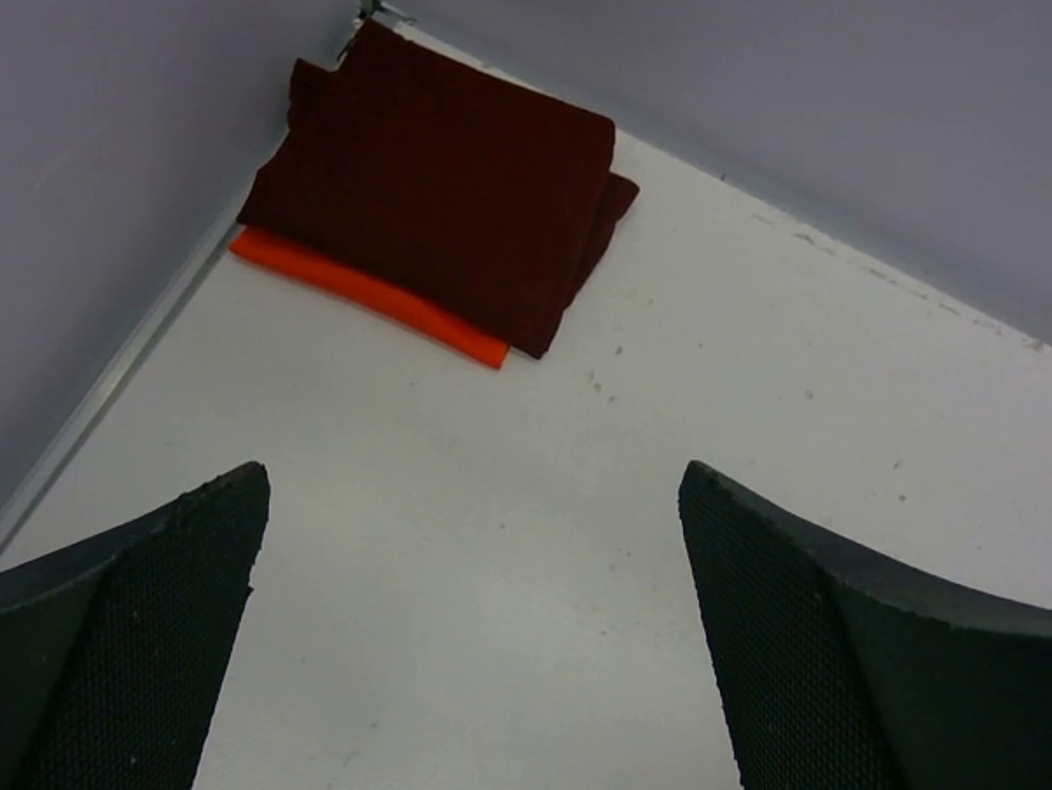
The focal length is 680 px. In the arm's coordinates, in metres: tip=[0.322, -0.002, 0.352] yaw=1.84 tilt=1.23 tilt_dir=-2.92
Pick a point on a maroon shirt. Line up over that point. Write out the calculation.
Maroon shirt: at (441, 182)
Going straight down, the gripper lands at: (415, 622)
Gap right in the picture ≈ 0.002 m
Gap up in the picture ≈ 0.320 m
Picture right, in the arm's axes = (cos(yaw), sin(yaw)) = (cos(1.84), sin(1.84)) = (-0.266, 0.964)
Picture up, in the arm's axes = (-sin(yaw), cos(yaw)) = (-0.964, -0.266)
Move = gap right × picture right + gap up × picture up = 0.002 × (-0.266, 0.964) + 0.320 × (-0.964, -0.266) = (-0.309, -0.083) m
New position = tip + move = (0.322, -0.002) + (-0.309, -0.083) = (0.013, -0.085) m
Length of the move = √((-0.309)² + (-0.083)²) = 0.320 m
Lined up before moving (within 0.02 m)? 0.320 ≥ 0.02, so no
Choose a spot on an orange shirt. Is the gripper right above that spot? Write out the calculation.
Orange shirt: at (371, 292)
Going straight down, the gripper lands at: (415, 622)
Gap right in the picture ≈ -0.046 m
Gap up in the picture ≈ 0.233 m
Picture right, in the arm's axes = (cos(yaw), sin(yaw)) = (cos(1.84), sin(1.84)) = (-0.266, 0.964)
Picture up, in the arm's axes = (-sin(yaw), cos(yaw)) = (-0.964, -0.266)
Move = gap right × picture right + gap up × picture up = -0.046 × (-0.266, 0.964) + 0.233 × (-0.964, -0.266) = (-0.212, -0.106) m
New position = tip + move = (0.322, -0.002) + (-0.212, -0.106) = (0.110, -0.108) m
Length of the move = √((-0.212)² + (-0.106)²) = 0.237 m
Lined up (within 0.02 m)? 0.237 ≥ 0.02, so no
